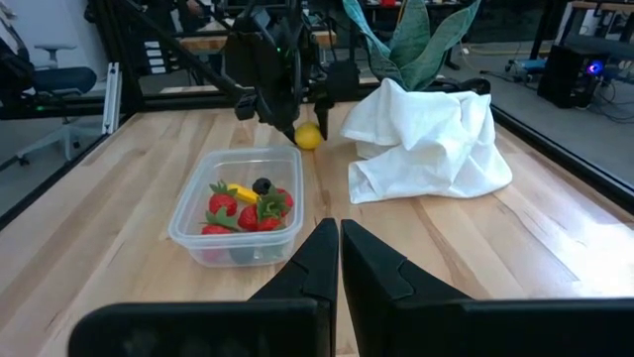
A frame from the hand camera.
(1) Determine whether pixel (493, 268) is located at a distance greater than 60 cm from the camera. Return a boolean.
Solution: false
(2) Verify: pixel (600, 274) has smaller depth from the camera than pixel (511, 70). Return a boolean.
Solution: true
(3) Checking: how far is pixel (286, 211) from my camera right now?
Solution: 34.8 cm
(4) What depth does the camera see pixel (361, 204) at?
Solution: 38.9 cm
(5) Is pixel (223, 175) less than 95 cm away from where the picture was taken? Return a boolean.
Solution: true
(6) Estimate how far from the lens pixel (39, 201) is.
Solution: 41.0 cm
